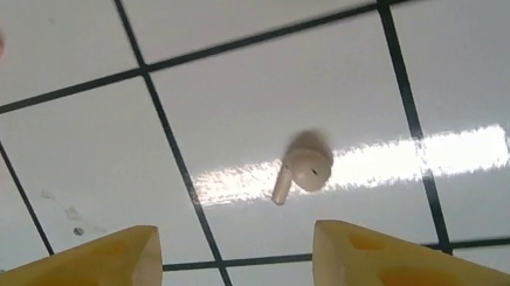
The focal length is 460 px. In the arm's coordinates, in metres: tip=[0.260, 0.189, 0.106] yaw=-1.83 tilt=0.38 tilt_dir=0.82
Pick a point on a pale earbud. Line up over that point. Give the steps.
Pale earbud: at (308, 160)
Going straight down, the gripper lands at: (313, 99)
Error right in the image ≈ 0.000 m
Error up in the image ≈ -0.023 m
Image right, in the arm's axes = (cos(yaw), sin(yaw)) = (cos(-1.83), sin(-1.83)) = (-0.256, -0.967)
Image up, in the arm's axes = (-sin(yaw), cos(yaw)) = (0.967, -0.256)
Move = error right * image right + error up * image up = 0.000 * (-0.256, -0.967) + (-0.023) * (0.967, -0.256) = (-0.022, 0.006) m
Goal = tip + move = (0.260, 0.189) + (-0.022, 0.006) = (0.238, 0.195) m
Distance to move = sqrt((-0.022)^2 + 0.006^2) = 0.023 m
Lined up before moving (within 0.02 m)? 0.023 >= 0.02, so no
